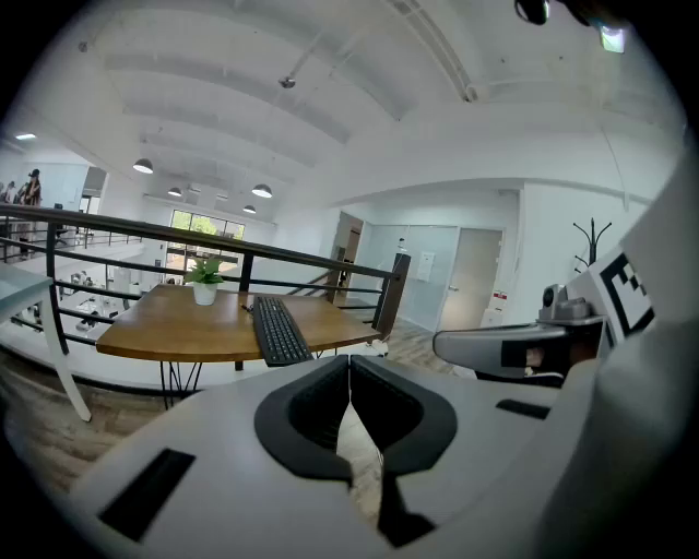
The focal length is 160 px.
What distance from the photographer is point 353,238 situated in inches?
189.52

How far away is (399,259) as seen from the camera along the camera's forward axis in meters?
1.979

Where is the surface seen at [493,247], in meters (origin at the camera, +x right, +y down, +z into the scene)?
(2.885, -0.560, 2.649)

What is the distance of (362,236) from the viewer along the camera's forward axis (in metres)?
4.810

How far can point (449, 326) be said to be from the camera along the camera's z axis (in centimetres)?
308.7

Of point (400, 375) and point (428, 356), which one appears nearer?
point (400, 375)

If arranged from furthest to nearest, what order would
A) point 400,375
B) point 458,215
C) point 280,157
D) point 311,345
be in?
point 280,157, point 458,215, point 311,345, point 400,375

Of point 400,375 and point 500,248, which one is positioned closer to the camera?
point 400,375

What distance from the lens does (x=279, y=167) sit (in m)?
4.109

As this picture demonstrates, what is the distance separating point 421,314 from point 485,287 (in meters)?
1.496

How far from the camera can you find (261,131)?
2.828 metres

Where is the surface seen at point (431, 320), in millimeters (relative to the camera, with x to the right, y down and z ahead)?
(1853, 1006, 3367)

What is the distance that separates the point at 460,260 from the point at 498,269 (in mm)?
807

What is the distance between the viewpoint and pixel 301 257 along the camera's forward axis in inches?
44.28

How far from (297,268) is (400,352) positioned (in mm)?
2121

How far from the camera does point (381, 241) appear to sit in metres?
4.628

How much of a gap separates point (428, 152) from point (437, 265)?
2423 millimetres

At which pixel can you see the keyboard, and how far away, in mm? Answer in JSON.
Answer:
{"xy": [281, 329], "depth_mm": 520}
